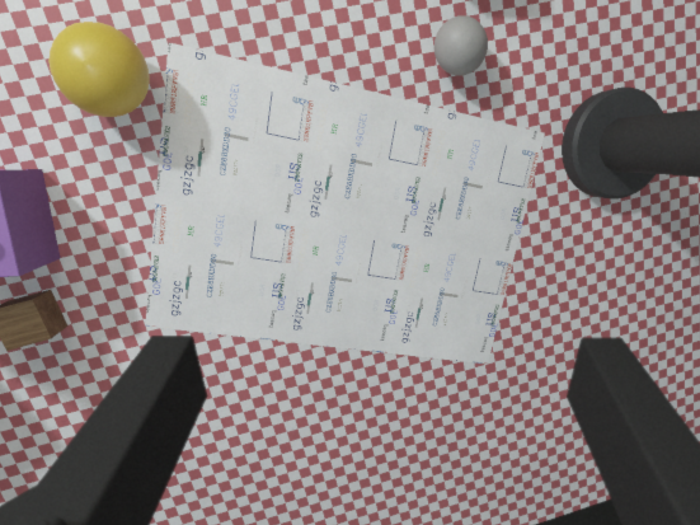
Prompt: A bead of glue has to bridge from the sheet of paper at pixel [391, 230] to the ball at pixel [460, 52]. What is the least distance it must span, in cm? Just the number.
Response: 2.7

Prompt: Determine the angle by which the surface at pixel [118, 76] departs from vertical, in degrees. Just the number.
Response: 52

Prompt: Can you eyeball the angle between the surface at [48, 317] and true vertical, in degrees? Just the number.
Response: 1

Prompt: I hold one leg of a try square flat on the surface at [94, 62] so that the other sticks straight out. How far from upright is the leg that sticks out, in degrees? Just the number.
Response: 10

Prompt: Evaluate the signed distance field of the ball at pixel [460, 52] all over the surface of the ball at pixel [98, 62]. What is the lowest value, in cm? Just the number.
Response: 20.0

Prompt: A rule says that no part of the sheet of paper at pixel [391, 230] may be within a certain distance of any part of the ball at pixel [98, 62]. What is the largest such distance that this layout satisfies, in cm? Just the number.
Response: 1.5

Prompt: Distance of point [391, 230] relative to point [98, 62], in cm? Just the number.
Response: 22.8

